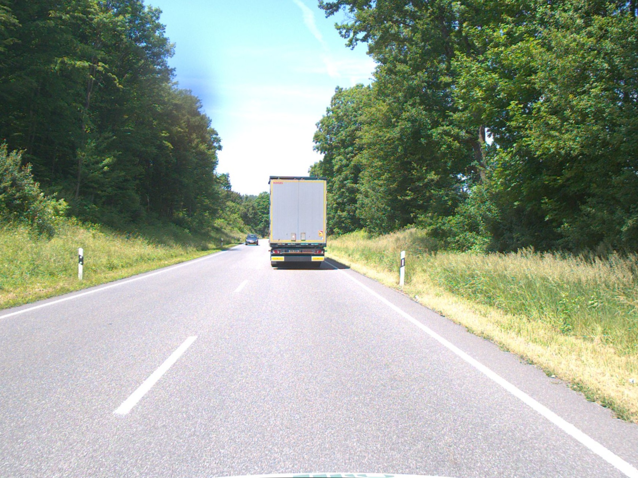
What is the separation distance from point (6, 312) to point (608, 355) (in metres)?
10.7

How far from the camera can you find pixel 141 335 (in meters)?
9.73

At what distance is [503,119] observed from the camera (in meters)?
19.7

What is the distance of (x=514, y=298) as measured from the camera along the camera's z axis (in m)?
13.7

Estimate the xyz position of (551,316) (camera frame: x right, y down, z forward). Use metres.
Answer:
(4.35, 1.39, 12.13)

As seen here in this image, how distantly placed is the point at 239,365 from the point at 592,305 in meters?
6.78

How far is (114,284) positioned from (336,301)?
27.0ft

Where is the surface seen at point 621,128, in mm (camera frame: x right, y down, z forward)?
(6157, -2137, 13185)

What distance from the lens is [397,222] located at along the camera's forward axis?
5214cm

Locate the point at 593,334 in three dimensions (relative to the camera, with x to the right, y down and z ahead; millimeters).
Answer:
(4325, 1437, 10219)

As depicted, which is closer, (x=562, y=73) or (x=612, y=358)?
(x=612, y=358)

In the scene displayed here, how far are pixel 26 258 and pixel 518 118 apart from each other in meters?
17.1

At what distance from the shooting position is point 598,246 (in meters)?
15.0

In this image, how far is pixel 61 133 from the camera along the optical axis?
4862 centimetres

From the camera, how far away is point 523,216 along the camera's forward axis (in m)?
21.1

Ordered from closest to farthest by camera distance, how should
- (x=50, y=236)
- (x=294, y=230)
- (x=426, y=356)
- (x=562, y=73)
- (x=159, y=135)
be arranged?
(x=426, y=356)
(x=562, y=73)
(x=294, y=230)
(x=50, y=236)
(x=159, y=135)

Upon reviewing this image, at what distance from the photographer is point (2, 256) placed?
22.4 m

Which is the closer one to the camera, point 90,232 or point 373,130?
point 90,232

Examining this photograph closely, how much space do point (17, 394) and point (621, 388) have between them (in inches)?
230

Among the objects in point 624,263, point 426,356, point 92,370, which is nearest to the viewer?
point 92,370

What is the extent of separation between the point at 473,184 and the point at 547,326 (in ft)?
63.1

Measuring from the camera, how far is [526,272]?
511 inches

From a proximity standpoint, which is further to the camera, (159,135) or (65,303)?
(159,135)
